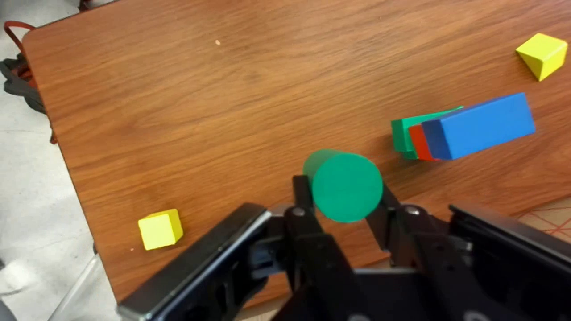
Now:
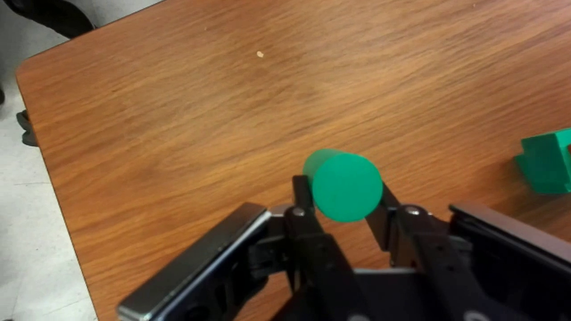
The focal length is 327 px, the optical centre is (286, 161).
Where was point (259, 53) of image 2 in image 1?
[217, 42]
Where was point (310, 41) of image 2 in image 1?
[256, 35]
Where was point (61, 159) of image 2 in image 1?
[61, 113]
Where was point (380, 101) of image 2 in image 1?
[304, 86]
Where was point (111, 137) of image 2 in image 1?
[100, 99]
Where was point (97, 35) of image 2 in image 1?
[89, 16]
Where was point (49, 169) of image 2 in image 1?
[51, 120]
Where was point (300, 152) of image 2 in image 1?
[244, 120]
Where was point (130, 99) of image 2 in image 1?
[115, 70]
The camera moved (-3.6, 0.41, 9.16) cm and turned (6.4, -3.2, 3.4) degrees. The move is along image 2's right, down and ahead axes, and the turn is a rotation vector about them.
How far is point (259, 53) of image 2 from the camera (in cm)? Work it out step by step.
In image 1: (217, 42)
Lens distortion: small
Corrected for the turn = (217, 42) rotated by (-6.4, 3.2, -3.4) degrees = (232, 86)
Shift in y = 86 - 53 = 33 px
Pixels from centre = 86 - 161 = -75 px
Depth = (focal length * move down - pixels from centre * move ahead) / shift = (327 * 0.41 - (-75) * 9.16) / 33 = (134.07 - (-687)) / 33 = 821.07 / 33 = 24.9 cm
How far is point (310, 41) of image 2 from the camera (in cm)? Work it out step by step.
In image 1: (256, 35)
Lens distortion: small
Corrected for the turn = (256, 35) rotated by (-6.4, 3.2, -3.4) degrees = (269, 77)
Shift in x = 269 - 310 = -41 px
Pixels from centre = 269 - 286 = -17 px
Depth = (focal length * move right - pixels from centre * move ahead) / shift = (327 * (-3.6) - (-17) * 9.16) / (-41) = (-1177.2 - (-155.72)) / (-41) = -1021.48 / (-41) = 24.9 cm
